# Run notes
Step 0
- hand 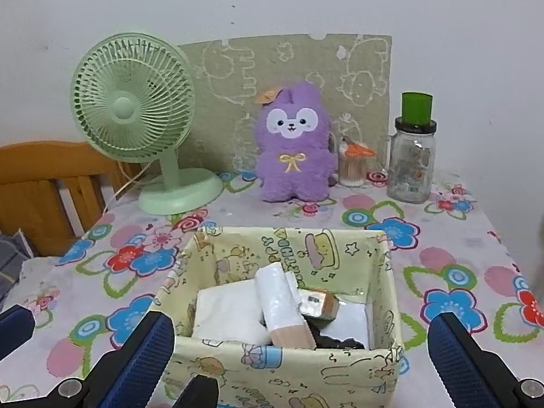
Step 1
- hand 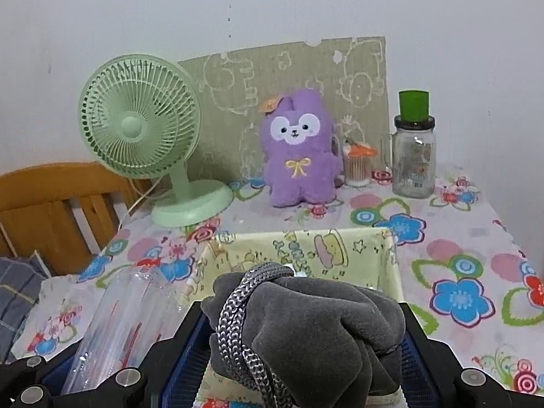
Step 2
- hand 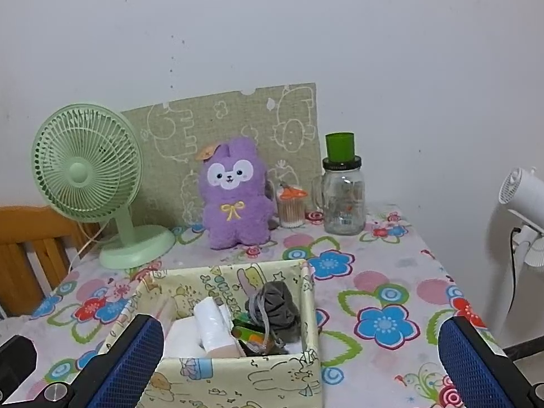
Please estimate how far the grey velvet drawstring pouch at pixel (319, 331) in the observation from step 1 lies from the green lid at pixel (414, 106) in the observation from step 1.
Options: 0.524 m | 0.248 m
0.524 m
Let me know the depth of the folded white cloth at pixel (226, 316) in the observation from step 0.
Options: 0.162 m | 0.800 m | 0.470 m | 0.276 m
0.276 m
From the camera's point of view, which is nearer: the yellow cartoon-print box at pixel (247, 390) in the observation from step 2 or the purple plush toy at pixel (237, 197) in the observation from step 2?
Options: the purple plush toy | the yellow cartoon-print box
the yellow cartoon-print box
